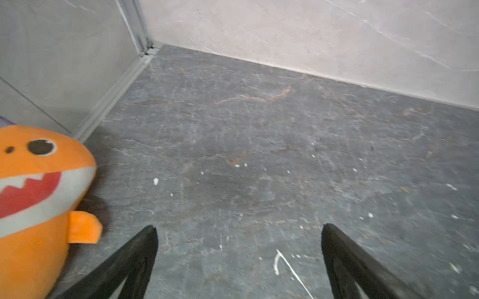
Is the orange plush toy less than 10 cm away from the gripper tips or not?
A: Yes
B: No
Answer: B
